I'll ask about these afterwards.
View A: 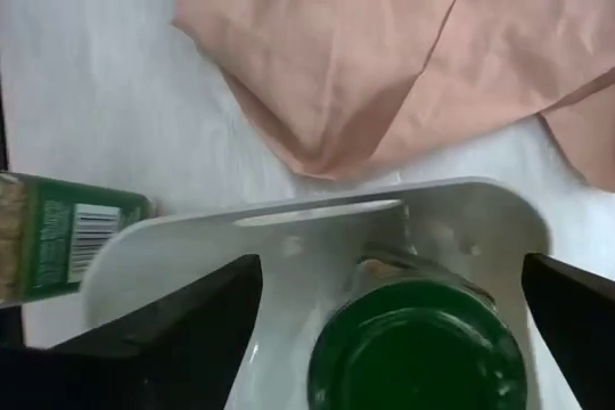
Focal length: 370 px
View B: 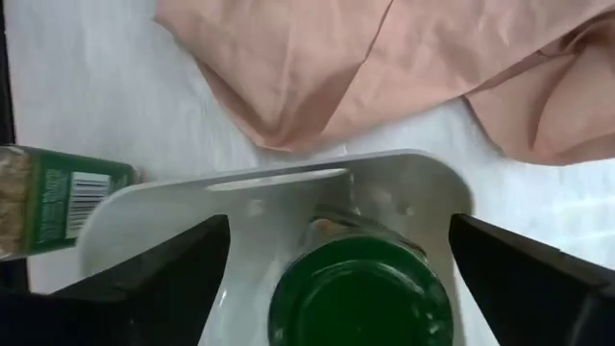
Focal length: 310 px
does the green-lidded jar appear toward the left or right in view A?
left
